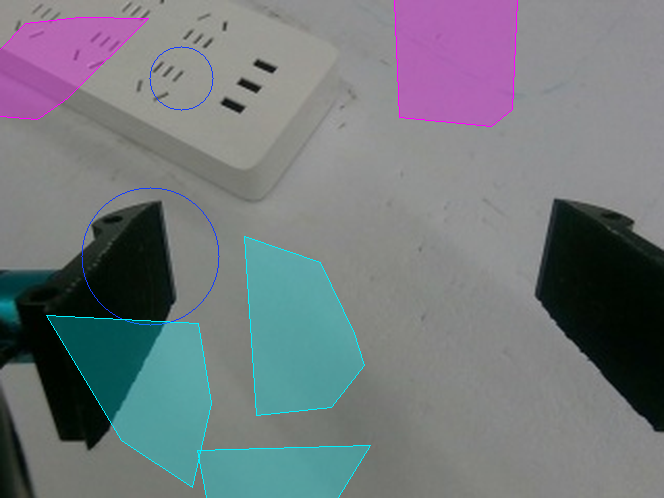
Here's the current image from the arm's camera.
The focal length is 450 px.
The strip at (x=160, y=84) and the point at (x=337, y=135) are 0.092 m apart.
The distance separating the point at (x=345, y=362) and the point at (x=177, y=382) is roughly 0.073 m.
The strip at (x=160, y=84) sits 0.218 m from the camera.
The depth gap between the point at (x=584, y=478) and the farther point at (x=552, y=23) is 0.097 m.
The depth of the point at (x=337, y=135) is 0.242 m.
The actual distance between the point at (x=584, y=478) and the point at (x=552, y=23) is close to 0.249 m.
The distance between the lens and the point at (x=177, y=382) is 0.191 m.
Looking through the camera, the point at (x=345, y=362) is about 0.195 m away.
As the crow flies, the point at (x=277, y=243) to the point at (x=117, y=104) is 0.102 m.
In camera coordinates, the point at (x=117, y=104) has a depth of 0.213 m.
